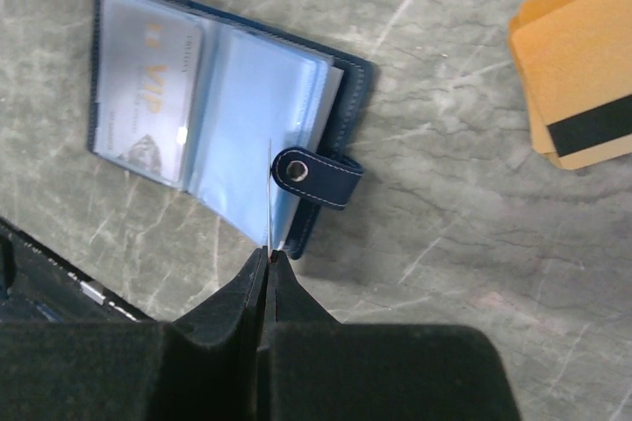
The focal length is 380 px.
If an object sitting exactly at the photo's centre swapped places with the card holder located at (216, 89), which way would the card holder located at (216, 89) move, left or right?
right

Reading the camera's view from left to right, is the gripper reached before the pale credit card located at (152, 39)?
no

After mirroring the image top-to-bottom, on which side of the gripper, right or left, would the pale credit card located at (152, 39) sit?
left

